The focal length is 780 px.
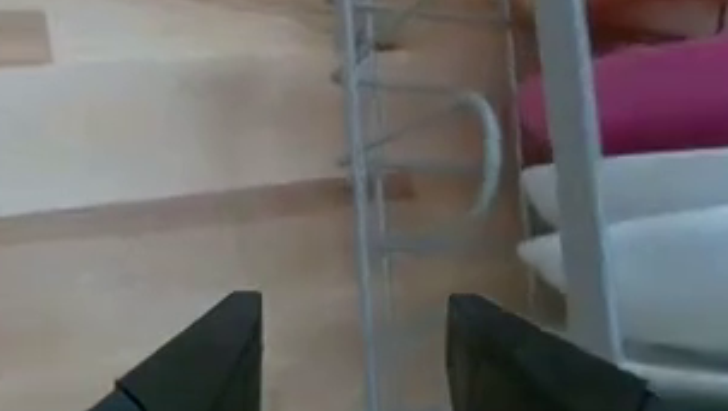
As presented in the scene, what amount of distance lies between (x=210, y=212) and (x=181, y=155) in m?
0.020

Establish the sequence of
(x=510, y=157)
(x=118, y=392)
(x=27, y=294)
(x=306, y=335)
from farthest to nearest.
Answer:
(x=510, y=157), (x=306, y=335), (x=27, y=294), (x=118, y=392)

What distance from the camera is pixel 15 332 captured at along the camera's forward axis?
0.210 meters

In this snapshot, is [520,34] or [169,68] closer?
[169,68]

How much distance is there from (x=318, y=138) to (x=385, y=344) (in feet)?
0.247

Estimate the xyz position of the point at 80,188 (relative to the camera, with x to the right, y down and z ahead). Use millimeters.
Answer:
(-85, -5, 224)

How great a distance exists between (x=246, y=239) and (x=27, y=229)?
6.8 centimetres

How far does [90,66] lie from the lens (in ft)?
0.757

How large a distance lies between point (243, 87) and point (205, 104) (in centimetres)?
1.5

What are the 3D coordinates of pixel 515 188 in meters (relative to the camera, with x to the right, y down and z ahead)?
(0.058, -0.007, 0.310)

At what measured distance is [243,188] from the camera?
0.252 m

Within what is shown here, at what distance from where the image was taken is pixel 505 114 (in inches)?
12.30

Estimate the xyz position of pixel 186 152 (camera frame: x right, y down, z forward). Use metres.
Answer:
(-0.057, -0.017, 0.243)

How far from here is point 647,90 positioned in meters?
0.201

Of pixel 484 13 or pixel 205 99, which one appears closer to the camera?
pixel 205 99

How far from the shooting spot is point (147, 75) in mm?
240

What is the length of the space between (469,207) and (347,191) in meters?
0.053

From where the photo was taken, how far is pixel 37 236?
216 mm

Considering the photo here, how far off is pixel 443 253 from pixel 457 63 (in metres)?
0.073

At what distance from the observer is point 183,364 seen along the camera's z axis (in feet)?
0.258

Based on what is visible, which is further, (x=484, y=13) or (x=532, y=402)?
(x=484, y=13)

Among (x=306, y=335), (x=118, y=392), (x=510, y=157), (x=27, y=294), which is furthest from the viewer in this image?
(x=510, y=157)

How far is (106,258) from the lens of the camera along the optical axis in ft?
0.741
